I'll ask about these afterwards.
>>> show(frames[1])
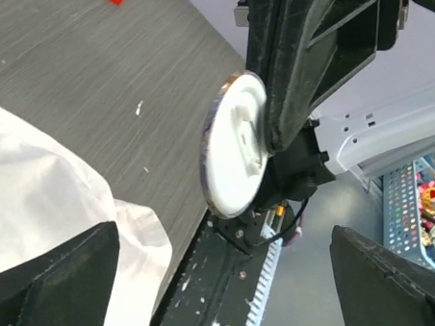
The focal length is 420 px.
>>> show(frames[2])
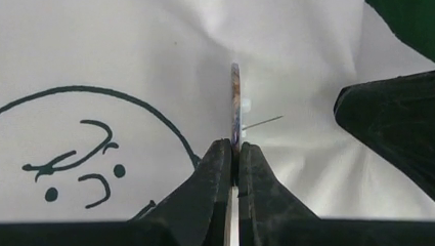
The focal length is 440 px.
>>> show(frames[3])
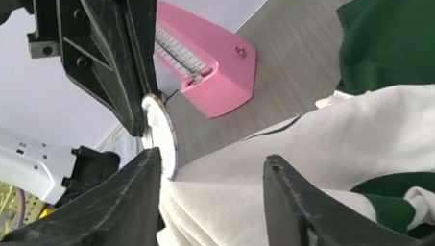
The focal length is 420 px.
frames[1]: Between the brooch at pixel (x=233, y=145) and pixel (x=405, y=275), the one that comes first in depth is pixel (x=405, y=275).
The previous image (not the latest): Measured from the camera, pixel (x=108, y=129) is 7.1 inches away.
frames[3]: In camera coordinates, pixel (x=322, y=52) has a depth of 20.6 inches.
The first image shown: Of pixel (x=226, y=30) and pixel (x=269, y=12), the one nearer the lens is pixel (x=269, y=12).
